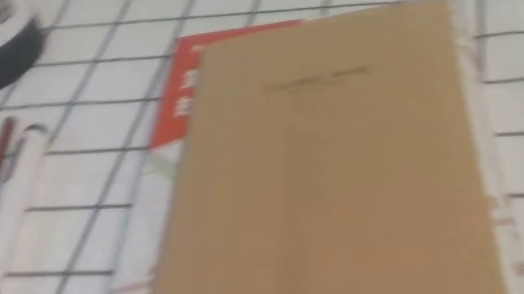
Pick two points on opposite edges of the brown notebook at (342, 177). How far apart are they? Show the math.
Physical size ≈ 13.8 cm
Edges: (178, 180), (479, 175)
Apparent size = √((479 - 178)² + (180 - 175)²) = 301 px
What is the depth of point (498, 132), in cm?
39.7
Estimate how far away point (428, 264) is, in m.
0.312
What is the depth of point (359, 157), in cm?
36.2
